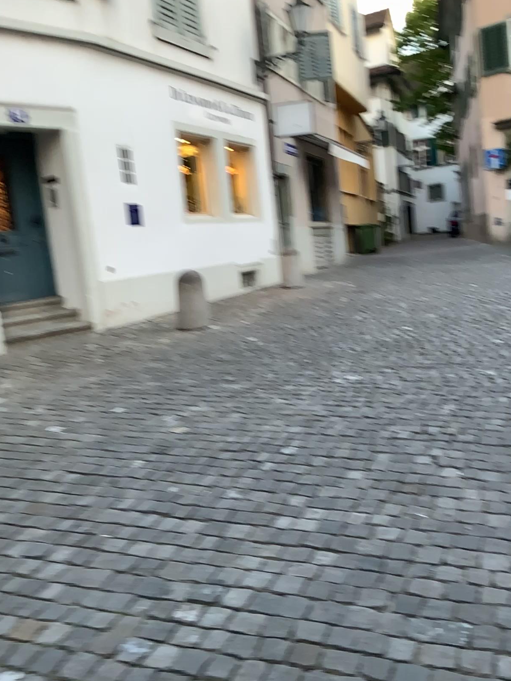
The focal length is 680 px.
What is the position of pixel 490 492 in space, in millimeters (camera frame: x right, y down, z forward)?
(1026, 666, 2961)

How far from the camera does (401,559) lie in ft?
8.08

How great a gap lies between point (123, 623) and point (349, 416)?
7.20 feet

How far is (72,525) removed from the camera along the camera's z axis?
9.76 feet

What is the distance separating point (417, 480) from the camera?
10.3 ft

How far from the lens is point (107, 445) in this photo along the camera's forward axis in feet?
13.1

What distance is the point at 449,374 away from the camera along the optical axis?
4785mm

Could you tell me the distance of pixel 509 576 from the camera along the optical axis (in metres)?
2.31

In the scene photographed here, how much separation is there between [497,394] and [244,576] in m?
2.49

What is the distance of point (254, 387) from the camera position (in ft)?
16.3

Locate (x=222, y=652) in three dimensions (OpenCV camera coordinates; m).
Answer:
(-0.10, 0.94, 2.05)

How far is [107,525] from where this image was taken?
295cm

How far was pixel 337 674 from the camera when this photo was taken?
1.91m

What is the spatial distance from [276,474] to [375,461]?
0.51 m

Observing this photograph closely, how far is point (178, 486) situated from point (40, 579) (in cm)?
88

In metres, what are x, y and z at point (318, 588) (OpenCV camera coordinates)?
(0.22, 0.85, 2.34)
